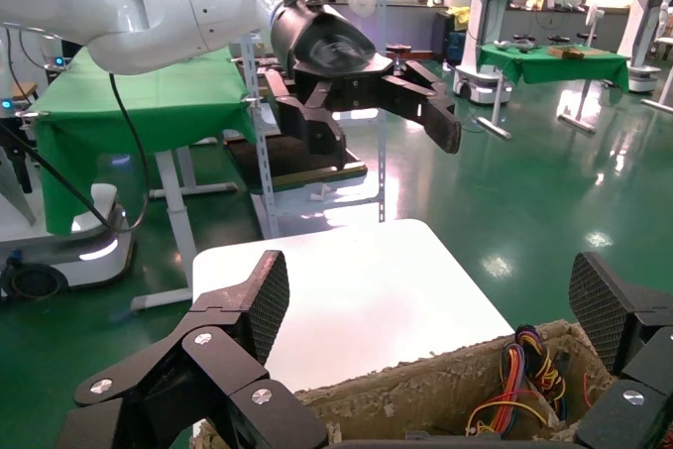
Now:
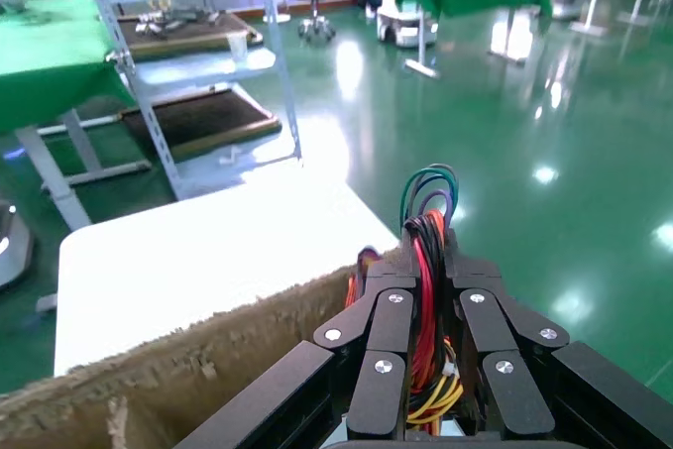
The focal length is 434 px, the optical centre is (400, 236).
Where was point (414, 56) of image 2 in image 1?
[487, 113]
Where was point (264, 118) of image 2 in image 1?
[352, 161]
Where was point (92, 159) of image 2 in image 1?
[190, 175]
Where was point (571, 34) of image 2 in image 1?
[643, 107]
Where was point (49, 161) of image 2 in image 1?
[174, 179]
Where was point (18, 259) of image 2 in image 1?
[121, 258]
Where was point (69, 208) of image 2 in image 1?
[180, 222]
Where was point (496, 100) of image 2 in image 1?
[561, 164]
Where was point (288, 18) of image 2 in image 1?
hidden
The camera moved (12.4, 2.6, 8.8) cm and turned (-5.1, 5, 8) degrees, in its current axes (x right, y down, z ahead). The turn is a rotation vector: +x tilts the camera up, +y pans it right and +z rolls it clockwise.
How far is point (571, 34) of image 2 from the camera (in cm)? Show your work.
Match in image 1: (643, 107)
Lens distortion: small
With the camera's turn undone = (643, 107) rotated by (5.1, -5, -8) degrees = (580, 40)
Parallax in x = 580 - 571 = 9 px, too small to triangulate
Depth by eye: about 433.3 cm
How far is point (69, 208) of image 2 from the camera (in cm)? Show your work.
Match in image 1: (180, 222)
Lens distortion: small
With the camera's turn undone = (180, 222) rotated by (5.1, -5, -8) degrees = (127, 217)
Parallax in x = 127 - 69 = 58 px
Pixels from centre = 127 - 400 = -273 px
Depth = (focal length * move right - pixels from centre * move ahead) / parallax = (434 * 12.4 - (-273) * 8.8) / 58 = (5381.6 - (-2402.4)) / 58 = 7784 / 58 = 134.2 cm
